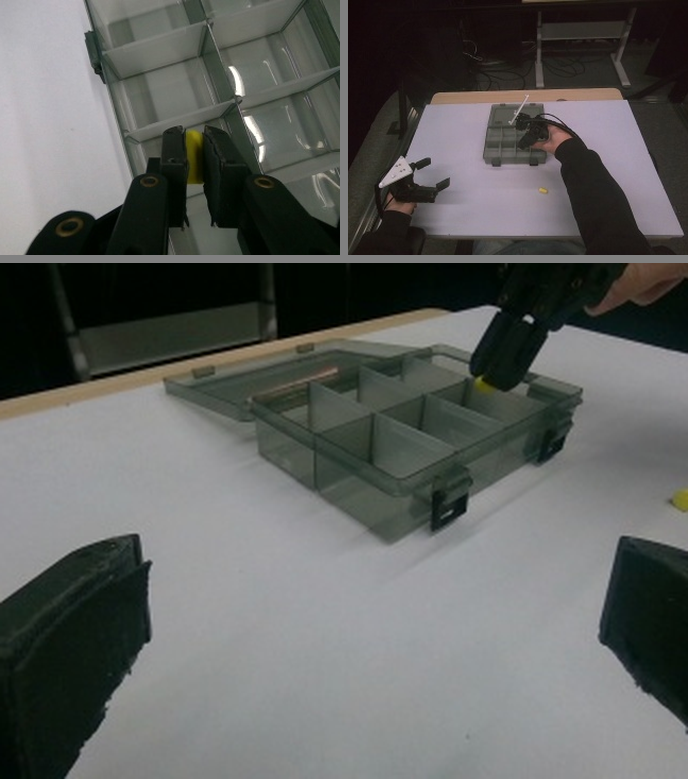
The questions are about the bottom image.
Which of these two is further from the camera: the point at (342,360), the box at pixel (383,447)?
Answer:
point at (342,360)
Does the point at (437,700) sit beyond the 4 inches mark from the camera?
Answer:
yes
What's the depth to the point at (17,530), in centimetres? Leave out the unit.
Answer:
24.8
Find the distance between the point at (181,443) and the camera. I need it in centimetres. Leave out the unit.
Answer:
33.3
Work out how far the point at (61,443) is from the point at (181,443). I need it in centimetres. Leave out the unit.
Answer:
8.4
